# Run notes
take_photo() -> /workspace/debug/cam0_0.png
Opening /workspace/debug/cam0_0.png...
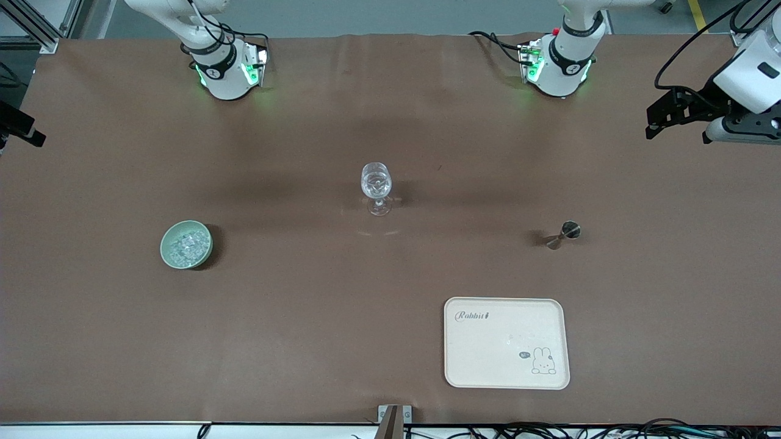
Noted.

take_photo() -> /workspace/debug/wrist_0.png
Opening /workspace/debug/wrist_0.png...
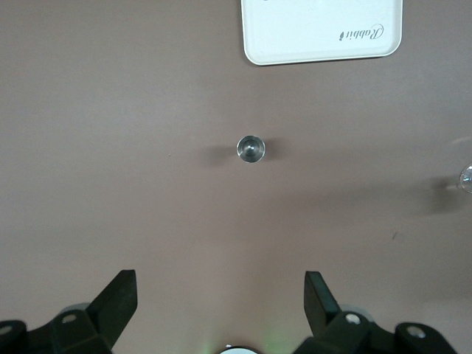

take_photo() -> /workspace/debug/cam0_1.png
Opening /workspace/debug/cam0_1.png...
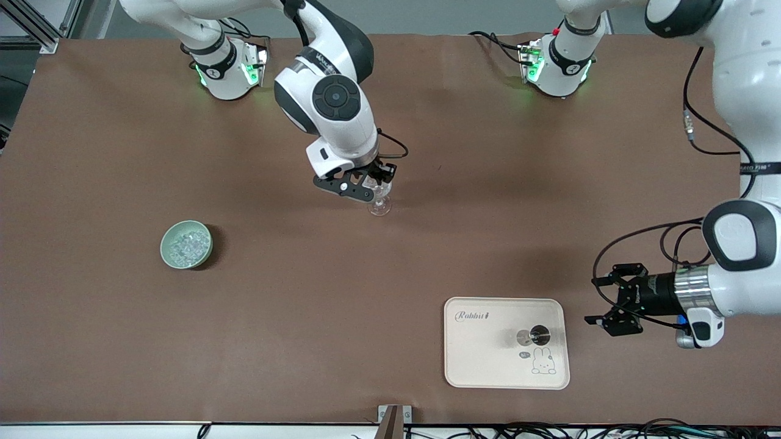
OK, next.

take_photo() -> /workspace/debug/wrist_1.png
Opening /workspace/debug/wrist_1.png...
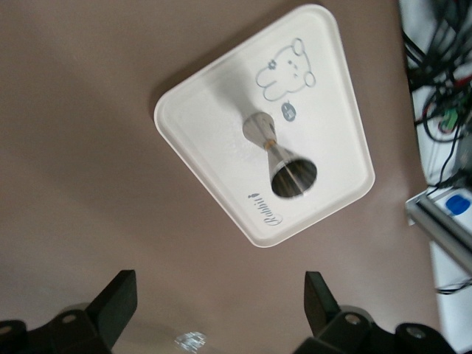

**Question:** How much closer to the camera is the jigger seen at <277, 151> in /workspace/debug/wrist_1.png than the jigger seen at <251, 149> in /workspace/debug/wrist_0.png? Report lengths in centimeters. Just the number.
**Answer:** 20.8

